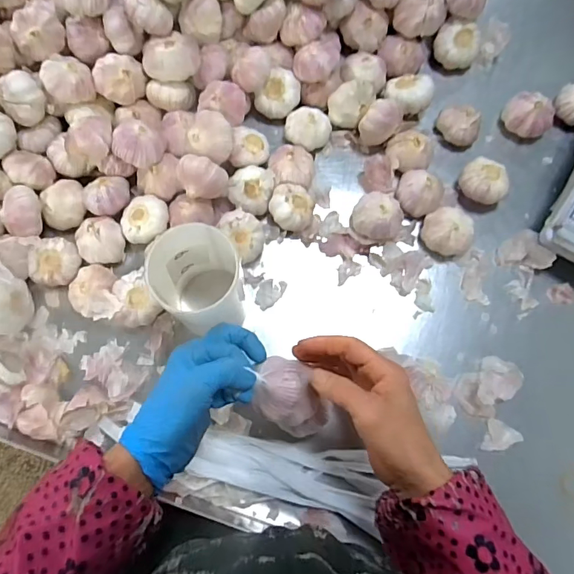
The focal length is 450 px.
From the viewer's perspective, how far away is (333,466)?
497mm

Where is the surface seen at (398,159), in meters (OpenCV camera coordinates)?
(0.138, -0.159, 0.558)

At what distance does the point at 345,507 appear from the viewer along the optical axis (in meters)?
0.476

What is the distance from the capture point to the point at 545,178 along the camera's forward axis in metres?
0.597

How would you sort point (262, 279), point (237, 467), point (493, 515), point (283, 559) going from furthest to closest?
1. point (262, 279)
2. point (237, 467)
3. point (493, 515)
4. point (283, 559)

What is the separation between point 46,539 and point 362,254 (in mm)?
405

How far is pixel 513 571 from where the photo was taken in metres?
0.349

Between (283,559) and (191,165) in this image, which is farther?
(191,165)

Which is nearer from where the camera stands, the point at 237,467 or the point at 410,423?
the point at 410,423

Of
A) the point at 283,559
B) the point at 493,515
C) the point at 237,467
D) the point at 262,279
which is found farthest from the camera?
the point at 262,279

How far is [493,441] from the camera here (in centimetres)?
50.7

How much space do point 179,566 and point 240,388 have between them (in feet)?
0.449

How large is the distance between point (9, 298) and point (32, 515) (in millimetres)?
243

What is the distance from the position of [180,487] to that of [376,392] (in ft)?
0.796

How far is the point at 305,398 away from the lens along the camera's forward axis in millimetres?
426

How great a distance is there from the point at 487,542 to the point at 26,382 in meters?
0.469

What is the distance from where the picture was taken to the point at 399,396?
0.378 m

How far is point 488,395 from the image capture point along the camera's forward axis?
50.1 centimetres

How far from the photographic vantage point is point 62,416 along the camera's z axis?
0.497m

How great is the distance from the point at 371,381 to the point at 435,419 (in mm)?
156

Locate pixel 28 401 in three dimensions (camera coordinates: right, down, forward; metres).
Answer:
(-0.284, 0.124, 0.494)

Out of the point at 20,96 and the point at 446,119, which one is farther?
the point at 446,119

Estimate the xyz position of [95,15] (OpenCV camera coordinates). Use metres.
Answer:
(-0.227, -0.322, 0.506)
